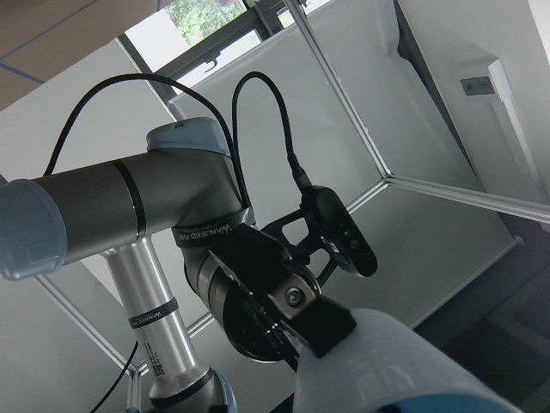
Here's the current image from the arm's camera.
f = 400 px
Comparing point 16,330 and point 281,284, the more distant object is point 16,330.
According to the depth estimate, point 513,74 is two thousand three hundred thirty-nine millimetres from the camera.
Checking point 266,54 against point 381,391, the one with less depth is point 381,391.
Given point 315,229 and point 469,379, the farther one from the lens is point 315,229.
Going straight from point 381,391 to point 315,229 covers two hundred eighteen millimetres.
